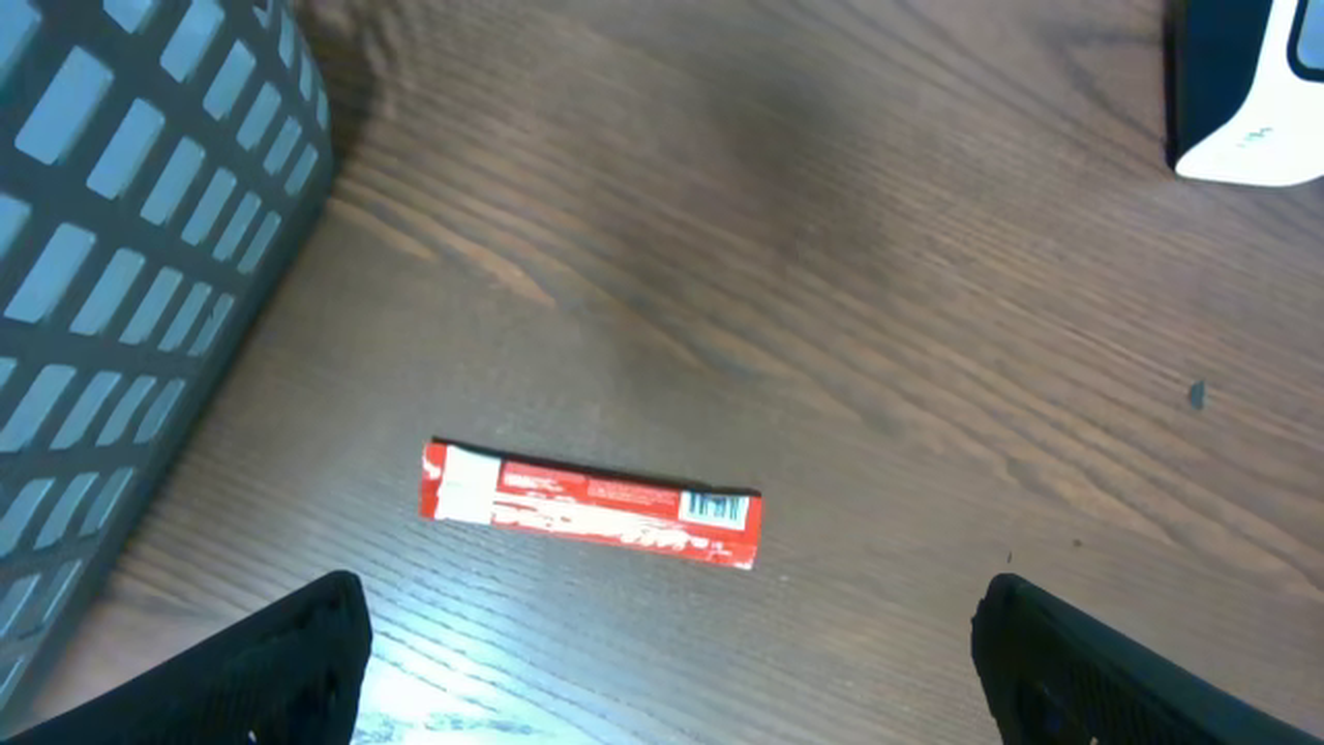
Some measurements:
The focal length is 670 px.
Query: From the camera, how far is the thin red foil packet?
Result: 31.6 centimetres
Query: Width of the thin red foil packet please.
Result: 3.3 centimetres
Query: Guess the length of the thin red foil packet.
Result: 16.0 centimetres
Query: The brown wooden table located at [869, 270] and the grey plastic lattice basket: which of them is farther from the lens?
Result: the brown wooden table
